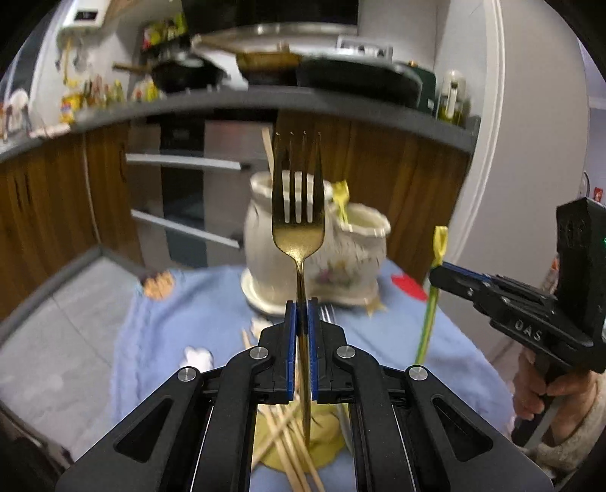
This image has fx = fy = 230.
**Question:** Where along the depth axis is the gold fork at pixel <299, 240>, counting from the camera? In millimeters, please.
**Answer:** 135

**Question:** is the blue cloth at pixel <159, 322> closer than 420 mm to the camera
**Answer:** yes

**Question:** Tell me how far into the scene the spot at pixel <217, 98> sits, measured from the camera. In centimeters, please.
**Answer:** 43.6

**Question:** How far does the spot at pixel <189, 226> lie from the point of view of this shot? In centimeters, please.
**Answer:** 67.0

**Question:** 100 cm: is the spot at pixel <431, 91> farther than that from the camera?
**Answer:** no

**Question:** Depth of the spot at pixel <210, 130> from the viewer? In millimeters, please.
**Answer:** 506

